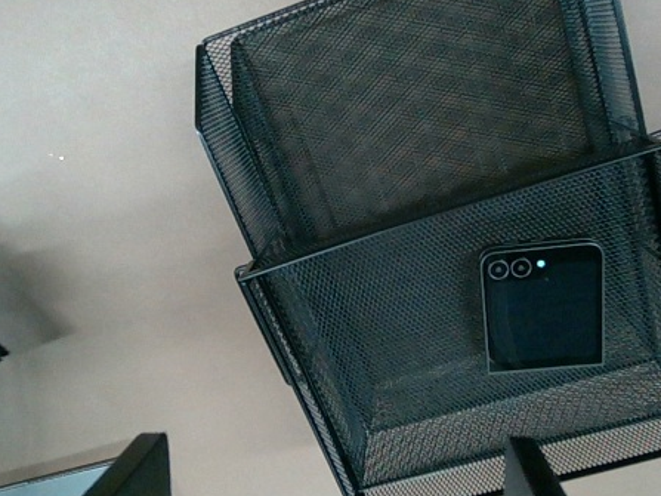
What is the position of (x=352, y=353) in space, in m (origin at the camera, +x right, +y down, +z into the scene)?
(0.020, 0.091, 0.499)

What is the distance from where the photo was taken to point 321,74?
1.442ft

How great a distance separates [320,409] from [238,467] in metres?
0.24

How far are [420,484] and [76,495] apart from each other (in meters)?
0.40

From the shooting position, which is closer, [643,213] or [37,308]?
[643,213]

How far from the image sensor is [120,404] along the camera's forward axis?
1.891 feet

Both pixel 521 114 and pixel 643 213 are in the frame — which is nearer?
pixel 643 213

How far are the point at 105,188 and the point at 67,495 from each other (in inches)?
13.45

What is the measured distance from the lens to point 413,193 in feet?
1.52

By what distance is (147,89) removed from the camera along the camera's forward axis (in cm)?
46.3

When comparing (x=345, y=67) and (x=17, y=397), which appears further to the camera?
(x=17, y=397)

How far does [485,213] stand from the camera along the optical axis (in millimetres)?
363

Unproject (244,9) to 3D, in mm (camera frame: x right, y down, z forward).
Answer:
(-63, -178, 432)

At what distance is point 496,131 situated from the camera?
43.6 centimetres

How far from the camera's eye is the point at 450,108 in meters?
0.43

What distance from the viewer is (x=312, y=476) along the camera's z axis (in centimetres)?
57.8

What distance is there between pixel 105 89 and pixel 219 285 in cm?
18.4

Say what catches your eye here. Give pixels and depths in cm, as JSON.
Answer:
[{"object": "square black folded phone", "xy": [543, 305], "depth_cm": 33.1}]
